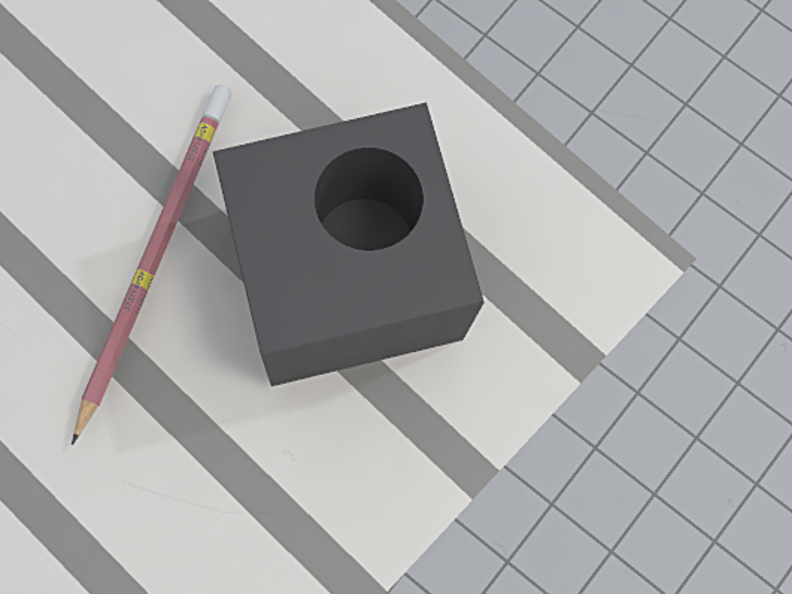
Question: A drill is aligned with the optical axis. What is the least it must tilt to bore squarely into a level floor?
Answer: 16 degrees

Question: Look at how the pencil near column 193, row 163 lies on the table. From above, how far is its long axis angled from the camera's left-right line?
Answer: 71 degrees

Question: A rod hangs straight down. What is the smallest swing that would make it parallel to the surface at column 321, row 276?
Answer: 90 degrees

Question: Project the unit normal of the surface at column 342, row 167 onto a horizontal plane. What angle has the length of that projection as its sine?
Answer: 90 degrees

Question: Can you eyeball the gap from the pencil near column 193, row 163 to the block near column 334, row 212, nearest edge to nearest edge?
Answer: 0.6 in

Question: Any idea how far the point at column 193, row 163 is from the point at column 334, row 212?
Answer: 2.2 in

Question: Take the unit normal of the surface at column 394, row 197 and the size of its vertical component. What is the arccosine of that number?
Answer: 90 degrees

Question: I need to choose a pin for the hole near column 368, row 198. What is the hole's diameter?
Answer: 1.4 in

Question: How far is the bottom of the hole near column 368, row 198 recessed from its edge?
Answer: 1.8 in

